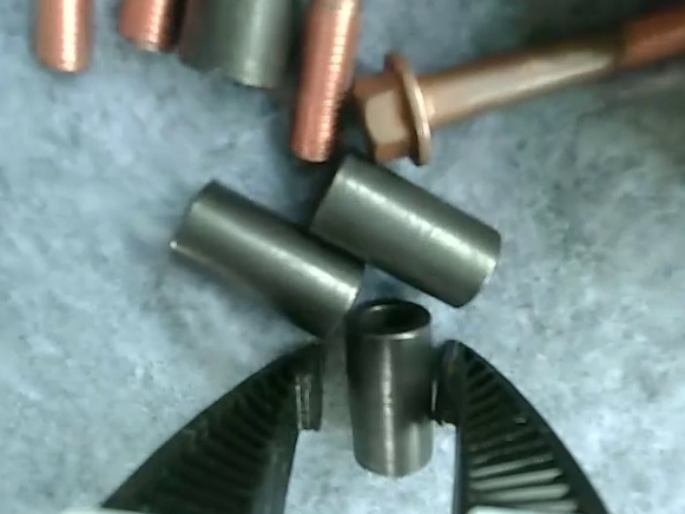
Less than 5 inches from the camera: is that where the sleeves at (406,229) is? yes
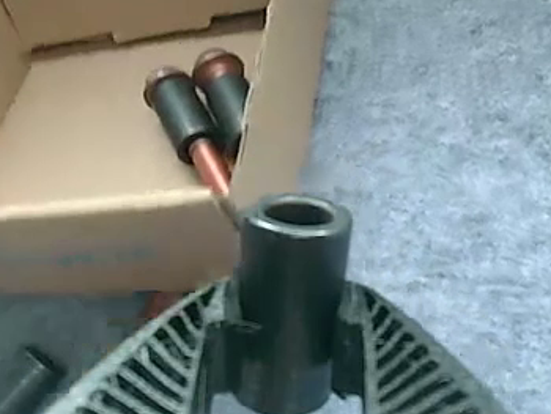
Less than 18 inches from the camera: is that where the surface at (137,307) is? yes
